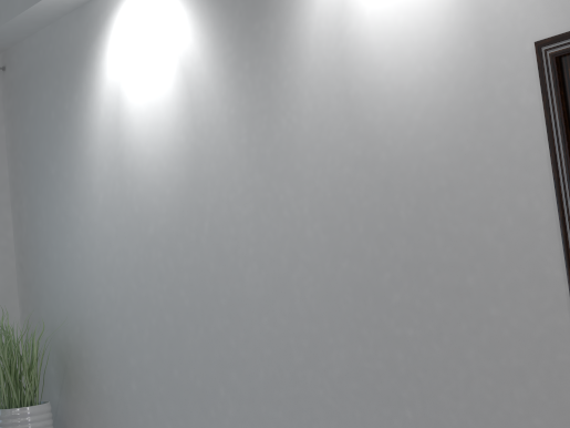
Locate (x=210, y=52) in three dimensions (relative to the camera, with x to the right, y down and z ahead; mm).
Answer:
(-406, -881, 5335)

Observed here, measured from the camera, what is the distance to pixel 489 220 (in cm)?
399

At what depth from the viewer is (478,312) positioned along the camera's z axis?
405cm

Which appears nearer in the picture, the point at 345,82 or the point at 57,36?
the point at 345,82

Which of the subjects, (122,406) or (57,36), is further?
(57,36)

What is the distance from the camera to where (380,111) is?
174 inches

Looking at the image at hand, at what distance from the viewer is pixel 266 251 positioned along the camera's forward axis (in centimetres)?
503

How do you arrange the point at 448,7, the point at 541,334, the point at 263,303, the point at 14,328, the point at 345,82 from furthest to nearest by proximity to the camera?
the point at 14,328, the point at 263,303, the point at 345,82, the point at 448,7, the point at 541,334

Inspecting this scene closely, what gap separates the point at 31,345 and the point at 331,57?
10.5ft

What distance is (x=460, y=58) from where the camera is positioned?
4066mm

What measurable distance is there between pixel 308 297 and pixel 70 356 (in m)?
2.44

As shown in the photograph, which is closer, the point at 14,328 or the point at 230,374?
the point at 230,374

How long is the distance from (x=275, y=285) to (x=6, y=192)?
3035 millimetres

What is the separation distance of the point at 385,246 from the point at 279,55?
45.8 inches

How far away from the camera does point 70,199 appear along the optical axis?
6541 millimetres

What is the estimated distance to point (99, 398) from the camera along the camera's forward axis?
6.33m

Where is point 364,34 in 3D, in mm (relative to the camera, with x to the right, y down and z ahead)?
(362, -815, 4471)

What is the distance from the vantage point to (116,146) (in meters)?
6.08

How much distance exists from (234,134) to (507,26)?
1.77 metres

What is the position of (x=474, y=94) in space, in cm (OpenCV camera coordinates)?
(77, -49, 402)

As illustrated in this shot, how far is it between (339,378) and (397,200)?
92cm

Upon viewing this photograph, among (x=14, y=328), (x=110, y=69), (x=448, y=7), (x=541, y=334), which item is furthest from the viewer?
(x=14, y=328)

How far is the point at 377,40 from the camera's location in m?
4.41
